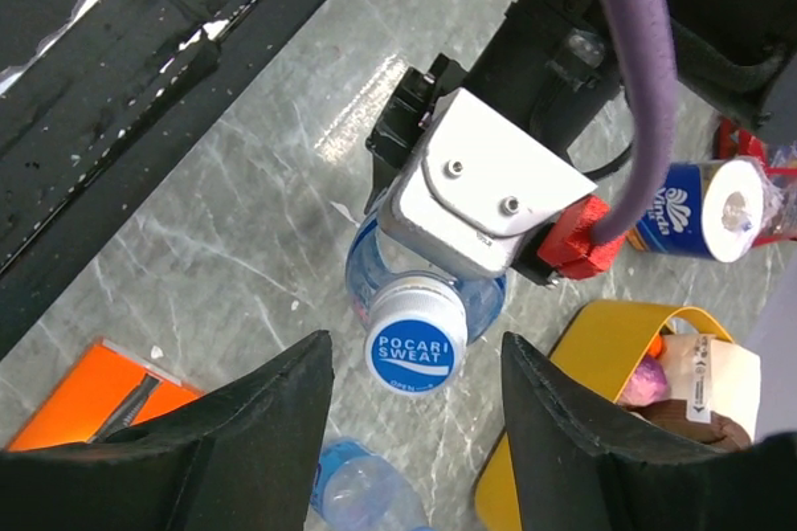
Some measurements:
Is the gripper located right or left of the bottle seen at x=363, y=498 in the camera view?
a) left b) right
b
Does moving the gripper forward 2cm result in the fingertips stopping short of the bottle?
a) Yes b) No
a
